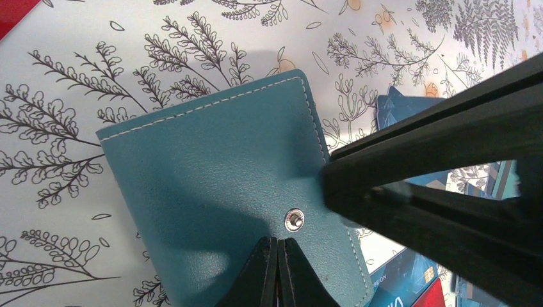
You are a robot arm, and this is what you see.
the card holder located at <218, 159> side relative to gripper (left/right): left
lens-to-card holder located at <218, 159> distance: 9 cm
offset from gripper axis to the red card located at <432, 293>: 11 cm to the right, 9 cm down
forward distance from the jaw tips along the tool axis to the red card located at <432, 293>: 6 cm
the card holder located at <218, 159> above/below tool axis (wrist cam): 3 cm up
